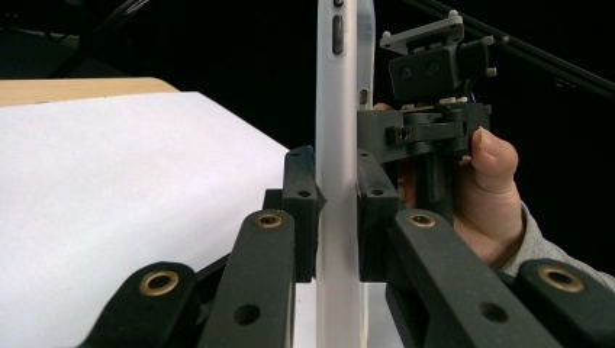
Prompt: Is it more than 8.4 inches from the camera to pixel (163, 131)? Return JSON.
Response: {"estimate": true}

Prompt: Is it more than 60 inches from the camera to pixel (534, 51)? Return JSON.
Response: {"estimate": false}

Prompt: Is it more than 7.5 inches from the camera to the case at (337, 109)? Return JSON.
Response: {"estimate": false}

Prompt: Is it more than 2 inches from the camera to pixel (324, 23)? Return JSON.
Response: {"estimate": true}

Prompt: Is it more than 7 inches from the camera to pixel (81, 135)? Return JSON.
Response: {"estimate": true}

